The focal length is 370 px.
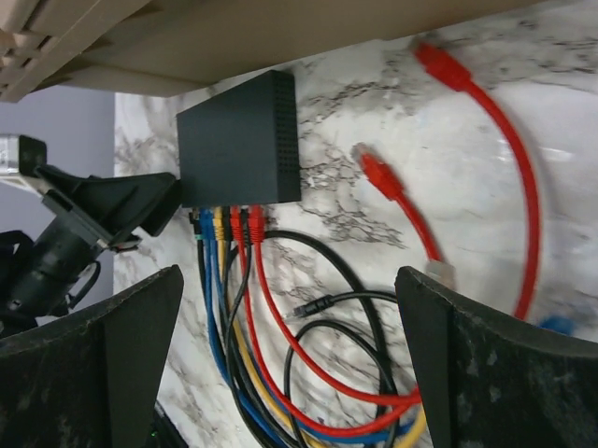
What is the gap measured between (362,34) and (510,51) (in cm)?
8.7

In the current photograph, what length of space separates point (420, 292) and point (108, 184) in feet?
1.073

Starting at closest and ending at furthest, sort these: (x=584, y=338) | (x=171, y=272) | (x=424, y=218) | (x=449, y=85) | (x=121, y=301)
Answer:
(x=121, y=301), (x=171, y=272), (x=584, y=338), (x=449, y=85), (x=424, y=218)

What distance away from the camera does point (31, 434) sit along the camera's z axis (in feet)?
0.225

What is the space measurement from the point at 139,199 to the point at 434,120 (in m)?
0.272

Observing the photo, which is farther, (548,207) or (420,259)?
(420,259)

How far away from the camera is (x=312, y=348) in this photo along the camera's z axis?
0.984 feet

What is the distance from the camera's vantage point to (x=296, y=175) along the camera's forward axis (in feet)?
0.943

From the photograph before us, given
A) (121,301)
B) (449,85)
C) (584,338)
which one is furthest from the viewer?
(449,85)

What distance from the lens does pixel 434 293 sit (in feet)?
0.352

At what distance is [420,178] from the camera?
22.0 cm

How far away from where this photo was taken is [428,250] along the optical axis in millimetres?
213

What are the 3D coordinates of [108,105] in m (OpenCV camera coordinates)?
(-0.328, -0.205, 0.616)

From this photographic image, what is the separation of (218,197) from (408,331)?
0.795 feet

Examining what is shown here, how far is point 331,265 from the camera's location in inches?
10.94

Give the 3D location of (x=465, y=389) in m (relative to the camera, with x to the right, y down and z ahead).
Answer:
(0.038, 0.038, 0.084)

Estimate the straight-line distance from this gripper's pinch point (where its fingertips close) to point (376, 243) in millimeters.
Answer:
113

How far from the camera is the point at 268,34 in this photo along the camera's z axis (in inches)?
8.90

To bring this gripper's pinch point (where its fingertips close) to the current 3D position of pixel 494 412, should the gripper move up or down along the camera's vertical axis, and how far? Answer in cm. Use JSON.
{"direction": "down", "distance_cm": 1.7}

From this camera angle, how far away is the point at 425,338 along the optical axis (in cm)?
11.2

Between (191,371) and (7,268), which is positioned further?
(191,371)

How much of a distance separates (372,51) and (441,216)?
11.6cm

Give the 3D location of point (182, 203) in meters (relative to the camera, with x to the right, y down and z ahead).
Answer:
(-0.126, -0.024, 0.386)

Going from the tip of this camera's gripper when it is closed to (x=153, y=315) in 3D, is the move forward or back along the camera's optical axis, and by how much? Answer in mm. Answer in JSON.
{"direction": "back", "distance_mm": 29}

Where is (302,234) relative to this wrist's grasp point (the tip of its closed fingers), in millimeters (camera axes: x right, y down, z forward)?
(6, -13, 148)

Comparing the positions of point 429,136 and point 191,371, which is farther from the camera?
point 191,371

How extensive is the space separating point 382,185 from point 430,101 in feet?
0.182
